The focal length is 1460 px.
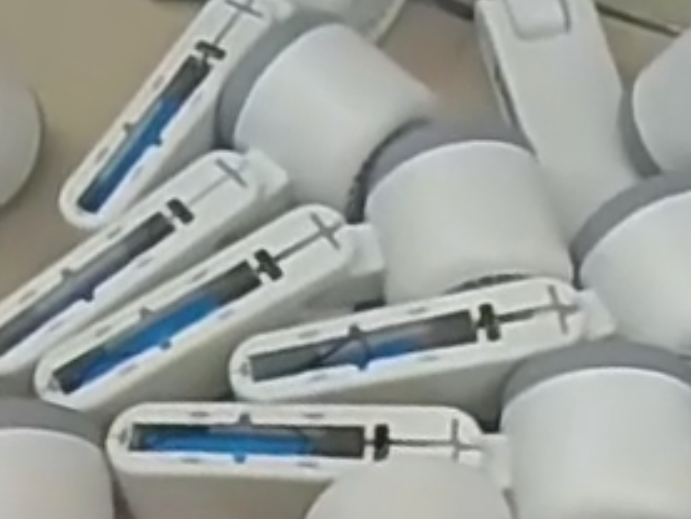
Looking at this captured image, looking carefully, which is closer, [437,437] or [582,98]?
[437,437]

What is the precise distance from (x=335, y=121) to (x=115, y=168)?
0.240 ft

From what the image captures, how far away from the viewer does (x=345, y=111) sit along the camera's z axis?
1.515 ft

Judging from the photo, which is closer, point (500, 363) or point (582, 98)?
point (500, 363)

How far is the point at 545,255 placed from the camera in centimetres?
44.6

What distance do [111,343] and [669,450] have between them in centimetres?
16.4

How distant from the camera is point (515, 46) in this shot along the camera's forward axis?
0.50 metres

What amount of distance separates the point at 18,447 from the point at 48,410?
19 mm

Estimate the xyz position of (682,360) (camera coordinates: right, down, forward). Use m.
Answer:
(0.097, 0.029, 0.420)

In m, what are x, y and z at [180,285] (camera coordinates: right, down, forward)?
(-0.049, 0.008, 0.440)

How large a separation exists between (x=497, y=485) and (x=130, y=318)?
0.12 meters

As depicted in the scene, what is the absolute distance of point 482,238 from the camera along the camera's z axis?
445 millimetres

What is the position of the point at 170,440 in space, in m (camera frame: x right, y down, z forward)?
(-0.050, 0.052, 0.417)

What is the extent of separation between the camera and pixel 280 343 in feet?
1.42

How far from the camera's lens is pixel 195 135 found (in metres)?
0.48

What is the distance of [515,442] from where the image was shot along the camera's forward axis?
1.359ft

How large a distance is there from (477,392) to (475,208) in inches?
2.37

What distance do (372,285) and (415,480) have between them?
0.07 m

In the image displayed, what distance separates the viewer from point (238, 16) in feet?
1.62

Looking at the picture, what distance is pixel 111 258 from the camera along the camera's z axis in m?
0.45
